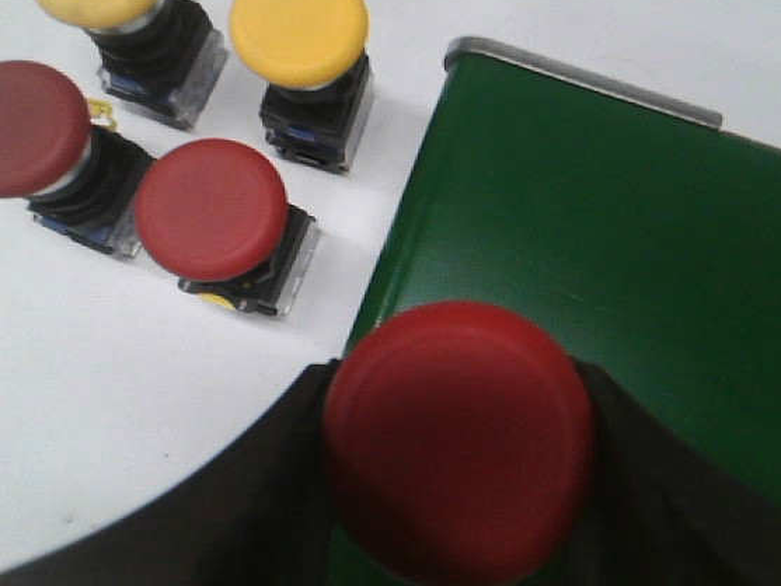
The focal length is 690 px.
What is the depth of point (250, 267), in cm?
17.8
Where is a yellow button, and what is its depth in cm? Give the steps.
Location: (297, 16)
Opposite edges: (230, 24), (366, 24)
Size in the image = 366 - 230 = 136 px
Physical size ~ 3.7 cm
Distance from the camera = focal length * physical size / size in the image = 690 * 3.7 / 136 = 18.8 cm
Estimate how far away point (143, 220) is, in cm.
17.7
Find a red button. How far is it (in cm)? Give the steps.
Location: (459, 429)
Opposite edges: (326, 446), (592, 446)
Size in the image = 592 - 326 = 266 px
Physical size ~ 4.0 cm
Distance from the camera = focal length * physical size / size in the image = 690 * 4.0 / 266 = 10.4 cm
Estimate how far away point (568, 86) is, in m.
0.197
